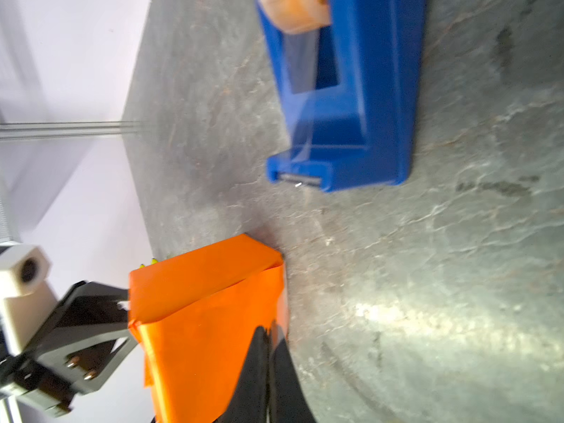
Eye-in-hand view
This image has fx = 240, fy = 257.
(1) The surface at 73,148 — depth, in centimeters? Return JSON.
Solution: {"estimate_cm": 68.0}
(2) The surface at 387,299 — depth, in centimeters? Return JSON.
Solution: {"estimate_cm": 17.3}
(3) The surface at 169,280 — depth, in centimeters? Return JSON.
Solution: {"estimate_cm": 20.3}
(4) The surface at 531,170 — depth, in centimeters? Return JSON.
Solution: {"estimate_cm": 10.8}
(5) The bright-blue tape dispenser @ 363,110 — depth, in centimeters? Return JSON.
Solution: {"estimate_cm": 10.5}
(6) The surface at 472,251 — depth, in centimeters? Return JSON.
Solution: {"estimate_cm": 13.1}
